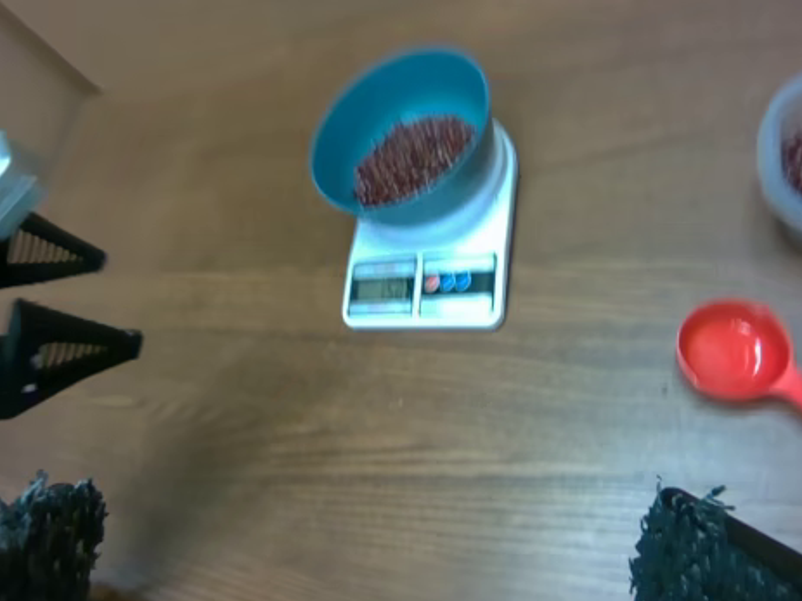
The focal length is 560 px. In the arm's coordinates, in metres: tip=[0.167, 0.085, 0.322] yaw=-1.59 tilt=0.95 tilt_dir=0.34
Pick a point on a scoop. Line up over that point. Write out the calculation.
Scoop: at (737, 352)
Going straight down, the gripper lands at: (602, 557)
Gap right in the picture ≈ 0.104 m
Gap up in the picture ≈ 0.122 m
Picture right, in the arm's axes = (cos(yaw), sin(yaw)) = (cos(-1.59), sin(-1.59)) = (-0.019, -1.000)
Picture up, in the arm's axes = (-sin(yaw), cos(yaw)) = (1.000, -0.019)
Move = gap right · picture right + gap up · picture up = 0.104 · (-0.019, -1.000) + 0.122 · (1.000, -0.019) = (0.120, -0.106) m
Target = tip + move = (0.167, 0.085) + (0.120, -0.106) = (0.287, -0.021) m
Distance to move = √(0.120² + (-0.106)²) = 0.160 m
Already lined up (within 0.02 m)? 0.160 ≥ 0.02, so no
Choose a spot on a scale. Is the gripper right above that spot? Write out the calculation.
Scale: at (423, 284)
Going straight down, the gripper lands at: (602, 557)
Gap right in the picture ≈ -0.115 m
Gap up in the picture ≈ 0.223 m
Picture right, in the arm's axes = (cos(yaw), sin(yaw)) = (cos(-1.59), sin(-1.59)) = (-0.019, -1.000)
Picture up, in the arm's axes = (-sin(yaw), cos(yaw)) = (1.000, -0.019)
Move = gap right · picture right + gap up · picture up = -0.115 · (-0.019, -1.000) + 0.223 · (1.000, -0.019) = (0.225, 0.111) m
Target = tip + move = (0.167, 0.085) + (0.225, 0.111) = (0.392, 0.196) m
Distance to move = √(0.225² + 0.111²) = 0.251 m
Lined up (within 0.02 m)? 0.251 ≥ 0.02, so no
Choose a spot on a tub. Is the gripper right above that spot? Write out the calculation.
Tub: at (778, 148)
Going straight down, the gripper lands at: (602, 557)
Gap right in the picture ≈ 0.149 m
Gap up in the picture ≈ 0.234 m
Picture right, in the arm's axes = (cos(yaw), sin(yaw)) = (cos(-1.59), sin(-1.59)) = (-0.019, -1.000)
Picture up, in the arm's axes = (-sin(yaw), cos(yaw)) = (1.000, -0.019)
Move = gap right · picture right + gap up · picture up = 0.149 · (-0.019, -1.000) + 0.234 · (1.000, -0.019) = (0.231, -0.153) m
Target = tip + move = (0.167, 0.085) + (0.231, -0.153) = (0.398, -0.068) m
Distance to move = √(0.231² + (-0.153)²) = 0.277 m
Lined up (within 0.02 m)? 0.277 ≥ 0.02, so no
